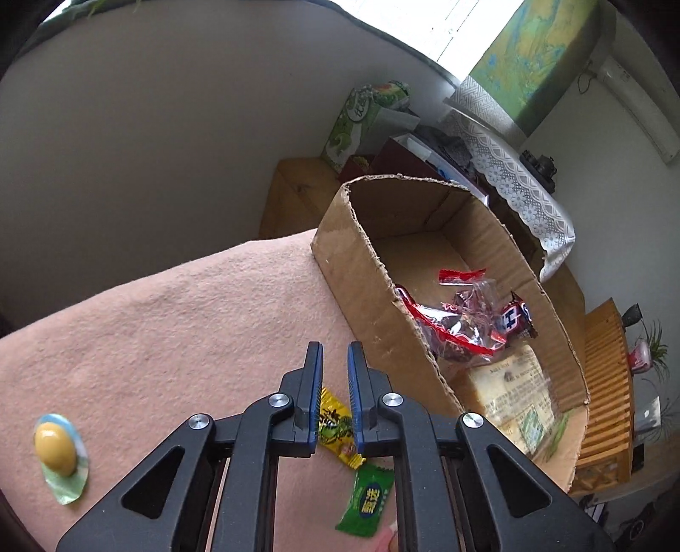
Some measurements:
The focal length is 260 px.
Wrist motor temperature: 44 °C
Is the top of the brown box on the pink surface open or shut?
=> Open
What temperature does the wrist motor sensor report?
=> The wrist motor sensor reports 44 °C.
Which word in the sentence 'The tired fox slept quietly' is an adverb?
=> The adverb is 'quietly'.
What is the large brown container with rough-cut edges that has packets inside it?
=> A cardboard box
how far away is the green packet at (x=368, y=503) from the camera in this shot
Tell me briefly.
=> The depth is 102 mm.
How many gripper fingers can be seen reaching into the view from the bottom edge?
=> There are two gripper fingers.
